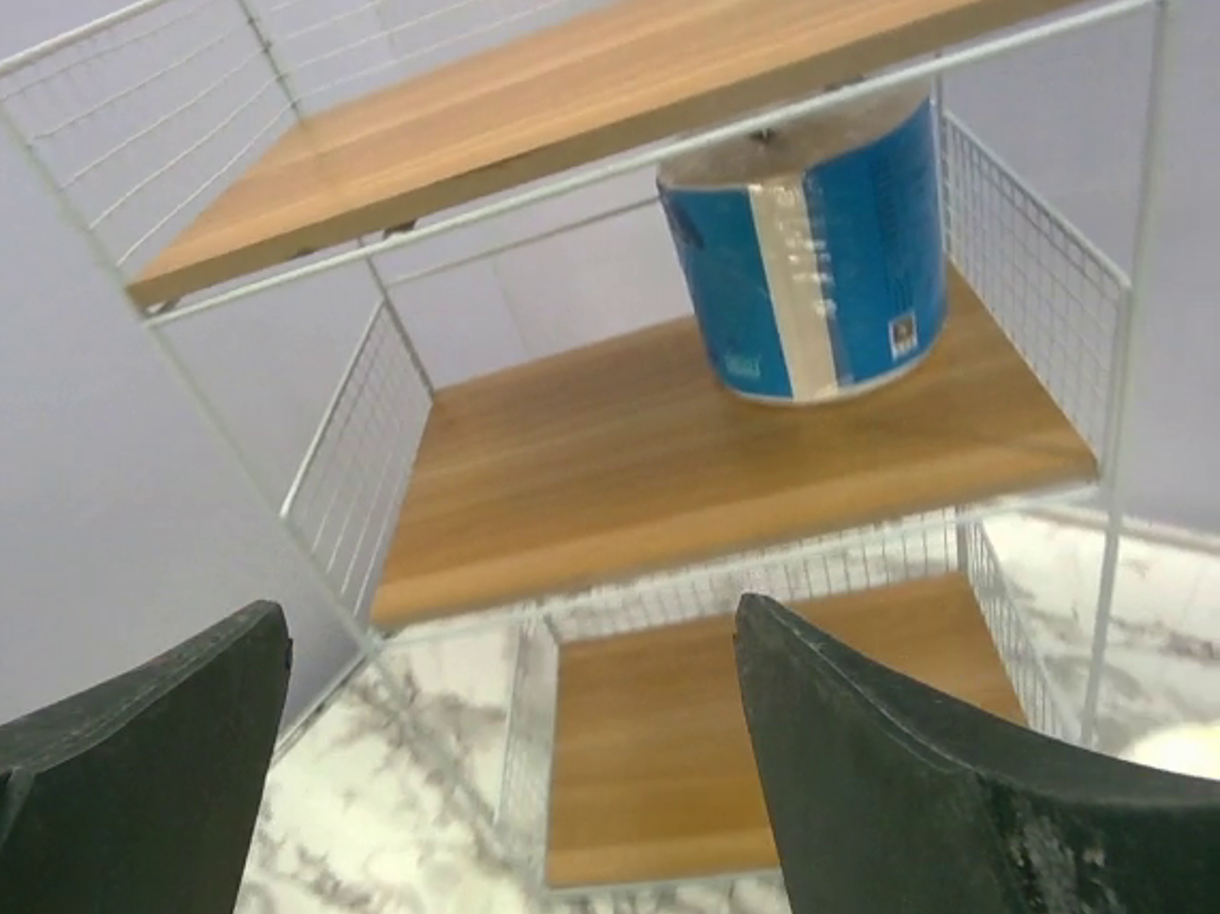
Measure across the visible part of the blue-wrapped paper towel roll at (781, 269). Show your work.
Physical size ≈ 10.2 cm
Edges: (693, 297), (938, 222)
Size in the image = √((938 − 693)² + (297 − 222)²) = 256 px
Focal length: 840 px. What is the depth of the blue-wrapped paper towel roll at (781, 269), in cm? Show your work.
Distance = focal length × physical size / size in the image = 840 × 10.2 / 256 = 33.5 cm
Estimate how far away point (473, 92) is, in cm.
31.7
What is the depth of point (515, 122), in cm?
26.1
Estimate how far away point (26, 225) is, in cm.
52.6
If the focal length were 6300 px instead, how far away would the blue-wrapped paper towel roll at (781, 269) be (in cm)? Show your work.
Distance = focal length × physical size / size in the image = 6300 × 10.2 / 256 = 251.0 cm
